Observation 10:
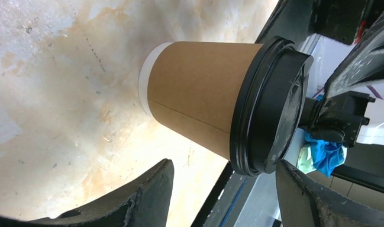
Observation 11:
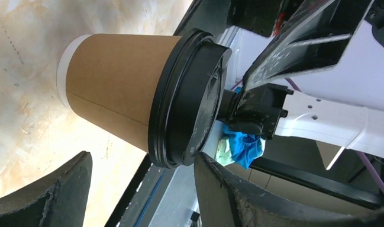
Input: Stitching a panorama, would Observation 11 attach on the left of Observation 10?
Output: no
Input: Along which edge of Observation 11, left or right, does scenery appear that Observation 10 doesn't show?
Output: right
